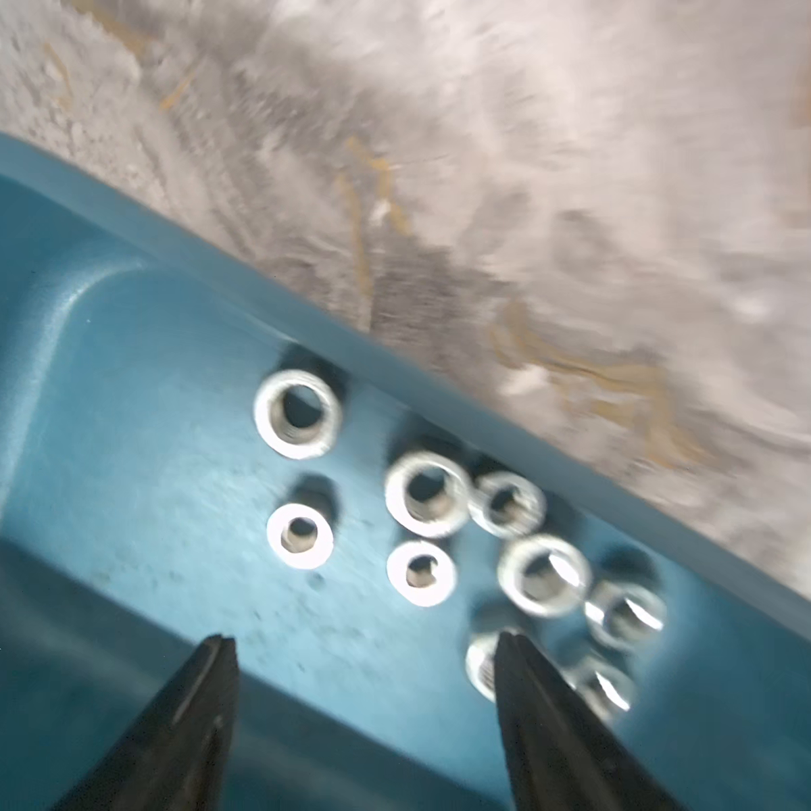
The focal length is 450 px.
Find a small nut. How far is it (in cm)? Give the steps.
Position in the image: (506, 505)
Edges: (475, 489), (542, 522)
Apparent size = sqrt((542 - 475)^2 + (522 - 489)^2) = 75 px
Physical size ≈ 2.3 cm
Depth = focal length * physical size / apparent size = 450 * 2.3 / 75 = 13.8 cm
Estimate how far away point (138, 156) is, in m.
0.13
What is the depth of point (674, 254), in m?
0.13
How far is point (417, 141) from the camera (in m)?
0.12
